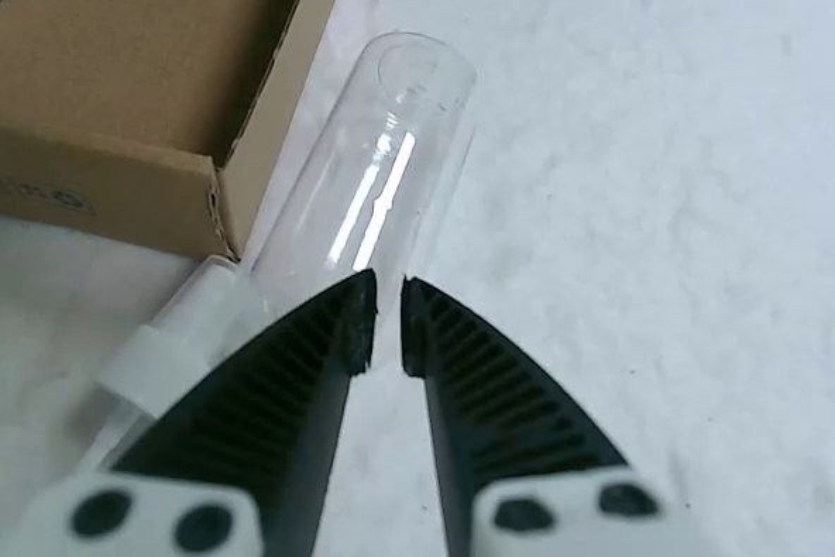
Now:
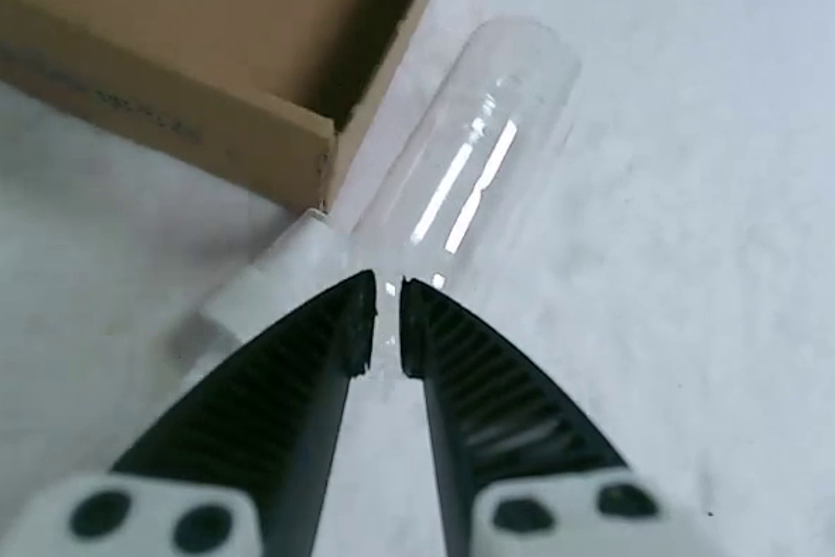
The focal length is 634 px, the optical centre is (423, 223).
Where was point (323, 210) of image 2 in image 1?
[229, 255]
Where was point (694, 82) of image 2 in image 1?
[600, 69]
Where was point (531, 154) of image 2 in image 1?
[442, 164]
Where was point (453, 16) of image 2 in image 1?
[345, 41]
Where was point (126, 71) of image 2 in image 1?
out of view
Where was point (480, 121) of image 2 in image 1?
[386, 139]
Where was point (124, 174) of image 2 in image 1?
[10, 250]
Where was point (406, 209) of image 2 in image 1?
[317, 239]
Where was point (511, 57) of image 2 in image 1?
[409, 72]
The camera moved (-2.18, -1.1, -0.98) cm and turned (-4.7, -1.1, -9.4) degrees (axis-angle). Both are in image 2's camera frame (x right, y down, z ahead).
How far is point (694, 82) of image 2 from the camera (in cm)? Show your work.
In image 1: (600, 69)
Lens distortion: small
Corrected for the turn = (600, 69) rotated by (4.7, 1.1, 9.4) degrees = (645, 45)
Shift in x = 645 − 694 = -49 px
Pixels from centre = 645 − 423 = 222 px
Depth = (focal length × move right − pixels from centre × move ahead) ÷ shift = (634 × (-2.18) − 222 × (-0.98)) ÷ (-49) = (-1382.12 − (-217.56)) ÷ (-49) = -1164.56 ÷ (-49) = 23.8 cm
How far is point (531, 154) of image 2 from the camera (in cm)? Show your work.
In image 1: (442, 164)
Lens distortion: small
Corrected for the turn = (442, 164) rotated by (4.7, 1.1, 9.4) degrees = (468, 116)
Shift in x = 468 − 531 = -63 px
Pixels from centre = 468 − 423 = 45 px
Depth = (focal length × move right − pixels from centre × move ahead) ÷ shift = (634 × (-2.18) − 45 × (-0.98)) ÷ (-63) = (-1382.12 − (-44.1)) ÷ (-63) = -1338.02 ÷ (-63) = 21.2 cm
